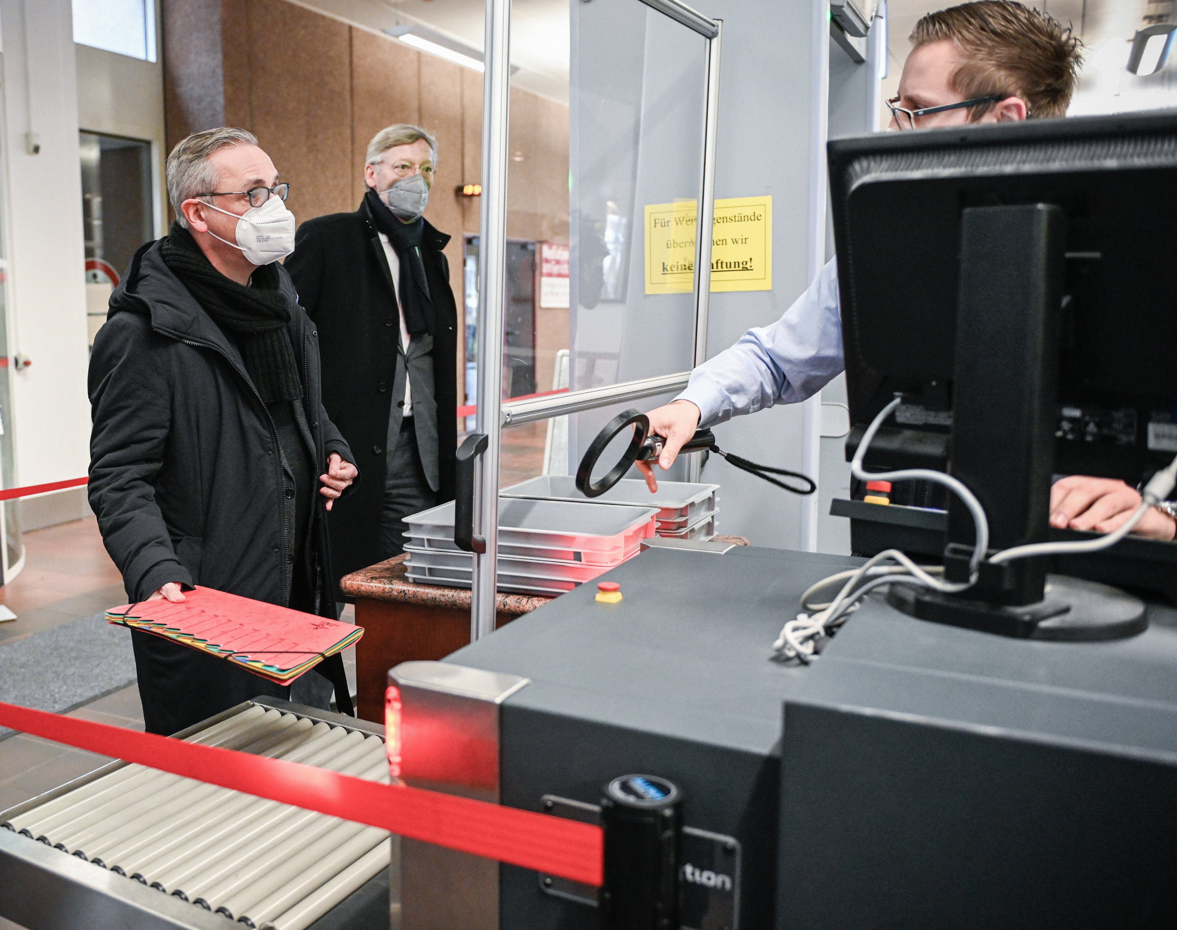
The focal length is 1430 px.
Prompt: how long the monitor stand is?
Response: Taking its longest dimension, the monitor stand measures about 0.39 m.

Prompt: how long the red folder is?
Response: Taking its longest dimension, the red folder measures about 0.30 m.

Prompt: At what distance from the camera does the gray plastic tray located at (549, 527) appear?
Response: The range from the camera to the gray plastic tray located at (549, 527) is 2.20 m.

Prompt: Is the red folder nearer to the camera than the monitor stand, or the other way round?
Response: Out of the monitor stand and the red folder, closest to the camera is the monitor stand.

